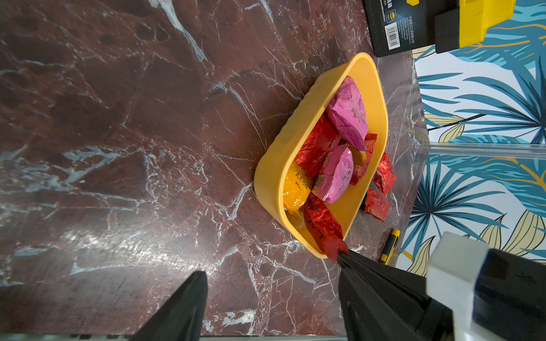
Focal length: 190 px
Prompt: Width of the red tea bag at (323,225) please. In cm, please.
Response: 3.3 cm

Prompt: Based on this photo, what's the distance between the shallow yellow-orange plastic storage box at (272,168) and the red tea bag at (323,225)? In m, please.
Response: 0.089 m

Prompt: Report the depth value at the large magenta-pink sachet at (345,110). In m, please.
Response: 0.194 m

